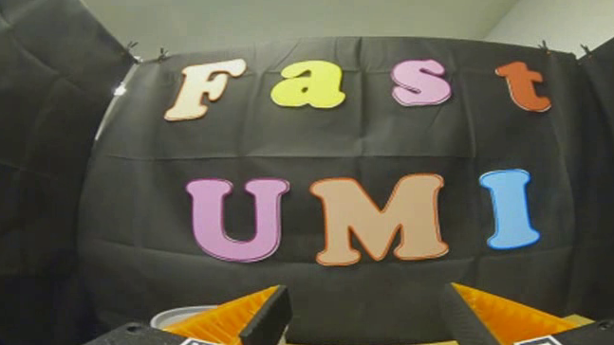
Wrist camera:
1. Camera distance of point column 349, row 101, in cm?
63.6 cm.
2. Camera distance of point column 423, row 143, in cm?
58.6 cm.
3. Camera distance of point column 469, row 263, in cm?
52.8 cm.
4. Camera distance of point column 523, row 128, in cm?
54.8 cm.
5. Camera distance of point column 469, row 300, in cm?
10.0 cm.
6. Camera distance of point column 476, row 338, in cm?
7.7 cm.
